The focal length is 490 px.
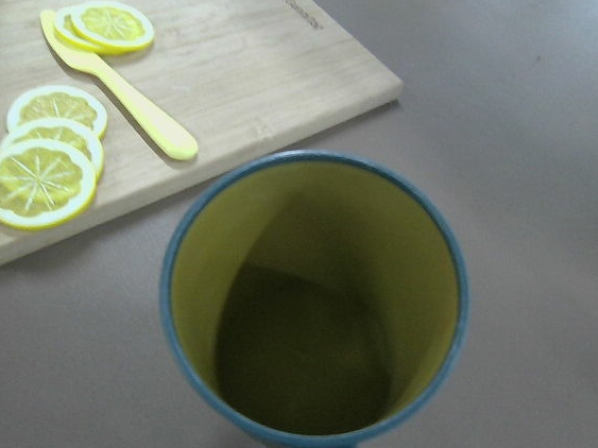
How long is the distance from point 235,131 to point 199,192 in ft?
0.166

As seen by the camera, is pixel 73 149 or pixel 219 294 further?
pixel 73 149

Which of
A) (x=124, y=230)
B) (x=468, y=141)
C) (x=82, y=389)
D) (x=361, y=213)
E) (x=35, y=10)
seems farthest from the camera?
(x=468, y=141)

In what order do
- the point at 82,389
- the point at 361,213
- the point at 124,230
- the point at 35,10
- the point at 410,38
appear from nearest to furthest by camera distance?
the point at 361,213, the point at 82,389, the point at 124,230, the point at 35,10, the point at 410,38

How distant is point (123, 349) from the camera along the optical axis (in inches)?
9.89

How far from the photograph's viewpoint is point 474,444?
0.866 ft

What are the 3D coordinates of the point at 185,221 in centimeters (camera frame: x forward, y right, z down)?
(11.9, -2.8, -0.1)

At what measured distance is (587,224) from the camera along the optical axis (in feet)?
1.275

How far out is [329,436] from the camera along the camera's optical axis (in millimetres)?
102

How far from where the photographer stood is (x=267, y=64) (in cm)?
39.0

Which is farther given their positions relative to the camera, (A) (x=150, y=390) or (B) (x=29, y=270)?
(B) (x=29, y=270)

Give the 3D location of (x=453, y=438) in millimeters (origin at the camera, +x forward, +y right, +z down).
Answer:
(263, 82, 115)

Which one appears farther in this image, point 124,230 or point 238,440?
point 124,230

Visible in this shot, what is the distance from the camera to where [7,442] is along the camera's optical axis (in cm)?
21.5

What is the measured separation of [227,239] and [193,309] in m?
0.023

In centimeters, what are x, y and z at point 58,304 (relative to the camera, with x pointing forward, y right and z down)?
(25.7, -12.7, 4.2)

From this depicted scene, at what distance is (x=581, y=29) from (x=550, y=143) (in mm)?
240

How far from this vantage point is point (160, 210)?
30.7 centimetres

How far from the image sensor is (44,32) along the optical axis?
0.349 metres

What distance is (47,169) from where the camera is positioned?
0.274 m

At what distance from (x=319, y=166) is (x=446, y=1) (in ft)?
1.644

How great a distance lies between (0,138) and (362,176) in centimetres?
25.1

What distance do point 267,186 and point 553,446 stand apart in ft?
0.789
